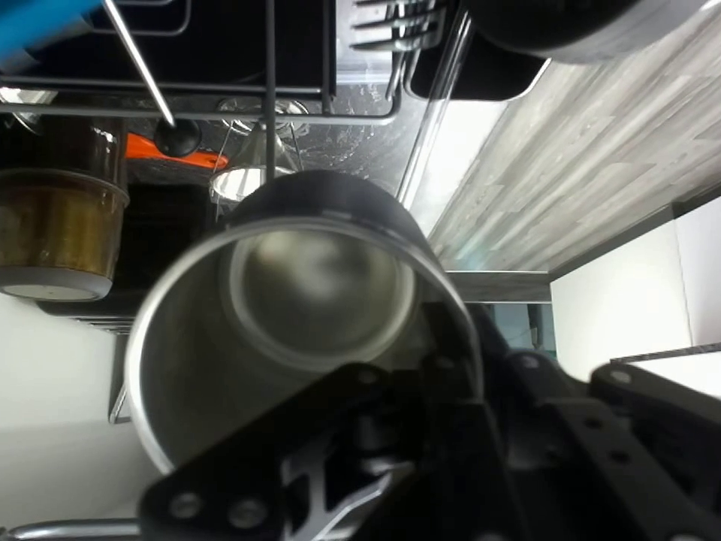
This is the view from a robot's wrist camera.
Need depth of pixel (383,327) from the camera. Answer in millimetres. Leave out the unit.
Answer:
226
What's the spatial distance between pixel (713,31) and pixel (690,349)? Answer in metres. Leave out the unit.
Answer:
1.672
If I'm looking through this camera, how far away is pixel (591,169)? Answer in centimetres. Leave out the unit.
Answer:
303.6
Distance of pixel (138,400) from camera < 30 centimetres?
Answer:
Yep.
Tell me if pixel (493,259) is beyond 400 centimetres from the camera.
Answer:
Yep.
